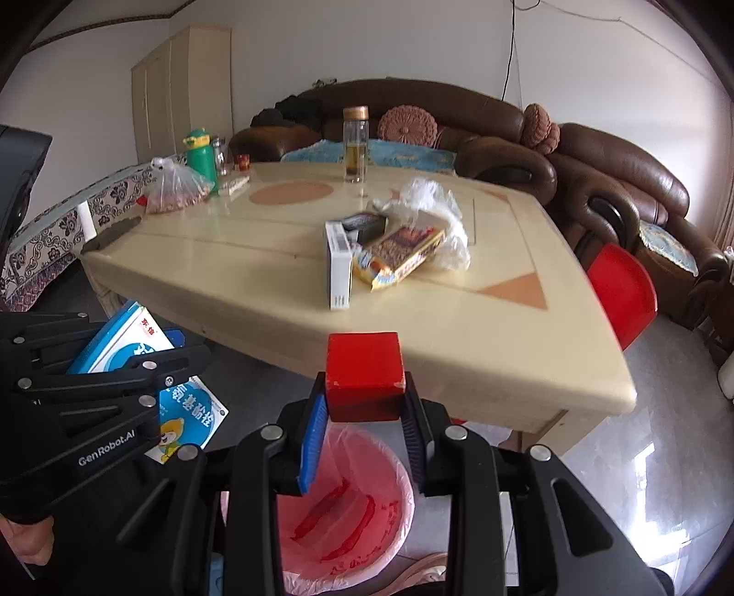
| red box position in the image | <365, 374> |
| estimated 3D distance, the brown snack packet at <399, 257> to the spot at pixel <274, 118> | 1697 mm |
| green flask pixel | <201, 154> |
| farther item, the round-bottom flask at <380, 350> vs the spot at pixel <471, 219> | round-bottom flask not found |
